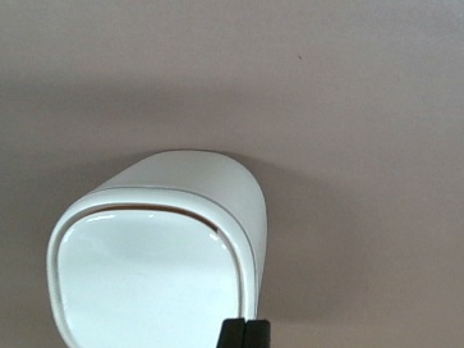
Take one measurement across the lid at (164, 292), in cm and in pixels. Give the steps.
Real size ≈ 11.8 cm
Edge pixels: (51, 292), (242, 292)
Size in pixels = 242 - 51 = 191 px
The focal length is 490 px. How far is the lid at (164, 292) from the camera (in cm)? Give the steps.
Distance from the camera = focal length * real size / size in pixels = 490 * 11.8 / 191 = 30.3 cm
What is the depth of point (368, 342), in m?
0.449
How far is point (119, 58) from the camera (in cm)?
39.2
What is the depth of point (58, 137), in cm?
41.4
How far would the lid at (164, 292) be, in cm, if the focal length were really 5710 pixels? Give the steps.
Distance from the camera = focal length * real size / size in pixels = 5710 * 11.8 / 191 = 352.8 cm
